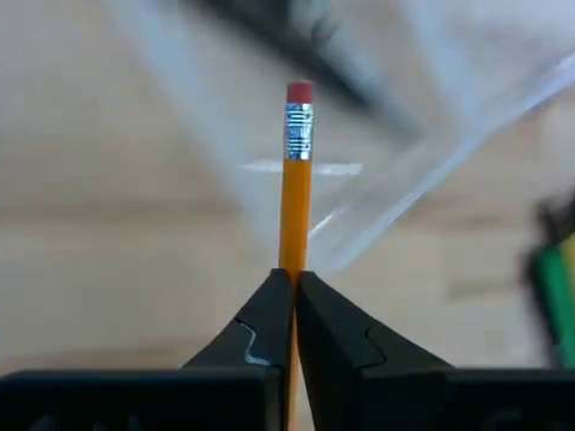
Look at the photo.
* **the spot at x=123, y=76 camera distance (mm):** 157
* **larger camera distance the spot at x=67, y=95 or the spot at x=380, y=211:** spot at x=380, y=211
* **the spot at x=423, y=266 / the spot at x=544, y=328 distance (mm):** 119
* **the spot at x=544, y=328 distance to camera (mm):** 278
* **the spot at x=353, y=135 range from camera (mm):** 212
